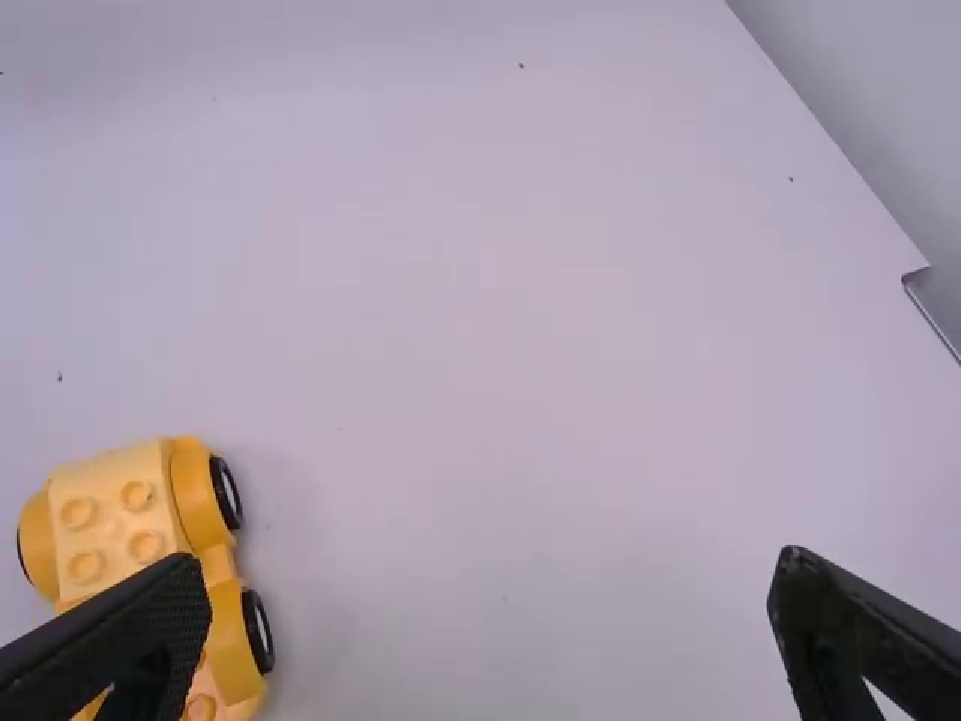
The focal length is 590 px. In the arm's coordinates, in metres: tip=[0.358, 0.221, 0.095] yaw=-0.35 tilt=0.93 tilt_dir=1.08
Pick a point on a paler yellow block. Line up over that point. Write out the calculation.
Paler yellow block: pixel (108, 514)
Spot straight below the gripper: (420, 628)
Offset right in the picture ≈ -0.097 m
Offset up in the picture ≈ 0.029 m
Picture right, in the arm's axes = (cos(yaw), sin(yaw)) = (cos(-0.35), sin(-0.35)) = (0.939, -0.343)
Picture up, in the arm's axes = (-sin(yaw), cos(yaw)) = (0.343, 0.939)
Move = offset right · picture right + offset up · picture up = -0.097 · (0.939, -0.343) + 0.029 · (0.343, 0.939) = (-0.081, 0.061) m
New position = tip + move = (0.358, 0.221) + (-0.081, 0.061) = (0.277, 0.282) m
Length of the move = √((-0.081)² + 0.061²) = 0.101 m
Lined up before moving (within 0.02 m)? 0.101 ≥ 0.02, so no
